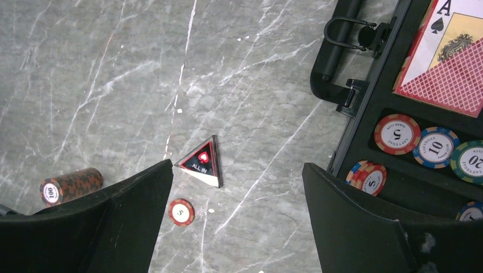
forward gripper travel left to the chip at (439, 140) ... 6.3 cm
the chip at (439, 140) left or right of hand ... right
